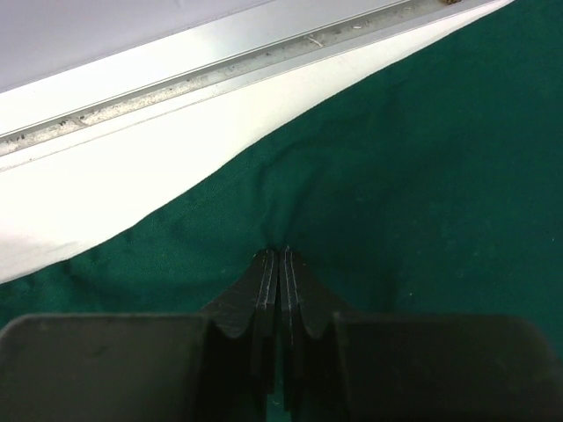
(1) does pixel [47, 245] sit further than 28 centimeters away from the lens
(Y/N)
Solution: N
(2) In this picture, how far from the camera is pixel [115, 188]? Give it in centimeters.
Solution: around 15.6 centimeters
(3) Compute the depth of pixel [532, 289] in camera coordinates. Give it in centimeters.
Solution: around 15.5 centimeters
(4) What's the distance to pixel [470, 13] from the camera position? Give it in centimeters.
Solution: around 16.1 centimeters
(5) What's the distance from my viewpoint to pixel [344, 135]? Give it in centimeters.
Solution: around 15.8 centimeters
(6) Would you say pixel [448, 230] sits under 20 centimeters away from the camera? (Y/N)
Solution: Y
